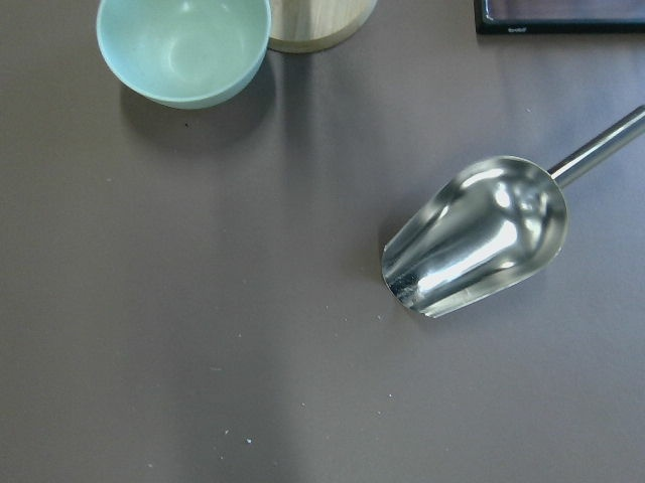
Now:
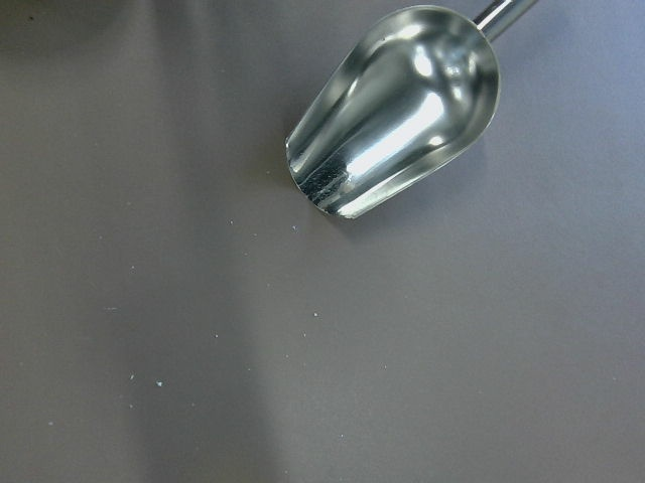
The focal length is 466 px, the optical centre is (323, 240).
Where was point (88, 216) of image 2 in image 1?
[209, 288]
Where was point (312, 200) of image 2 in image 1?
[397, 296]
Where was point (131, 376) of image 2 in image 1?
[225, 431]
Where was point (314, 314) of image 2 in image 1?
[389, 395]
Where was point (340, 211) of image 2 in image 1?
[421, 310]
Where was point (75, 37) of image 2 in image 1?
[219, 142]
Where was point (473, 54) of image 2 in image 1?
[544, 195]
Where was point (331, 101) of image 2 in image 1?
[425, 220]
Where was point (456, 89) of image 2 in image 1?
[528, 221]
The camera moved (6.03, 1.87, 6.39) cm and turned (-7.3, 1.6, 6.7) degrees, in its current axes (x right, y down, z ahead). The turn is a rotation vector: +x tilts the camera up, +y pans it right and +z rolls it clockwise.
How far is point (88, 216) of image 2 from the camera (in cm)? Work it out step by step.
Match in image 1: (209, 288)
Lens distortion: small
Without the rotation = (209, 288) rotated by (7.3, -1.6, -6.7) degrees = (199, 242)
Shift in x = 199 − 88 = 111 px
Pixels from centre = 199 − 323 = -124 px
Depth = (focal length × move right − pixels from centre × move ahead) / shift = (466 × 6.03 − (-124) × 6.39) / 111 = (2809.98 − (-792.36)) / 111 = 3602.34 / 111 = 32.5 cm
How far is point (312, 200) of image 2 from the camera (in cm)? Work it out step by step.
Match in image 1: (397, 296)
Lens distortion: small
Without the rotation = (397, 296) rotated by (7.3, -1.6, -6.7) degrees = (386, 228)
Shift in x = 386 − 312 = 74 px
Pixels from centre = 386 − 323 = 63 px
Depth = (focal length × move right − pixels from centre × move ahead) / shift = (466 × 6.03 − 63 × 6.39) / 74 = (2809.98 − 402.57) / 74 = 2407.41 / 74 = 32.5 cm
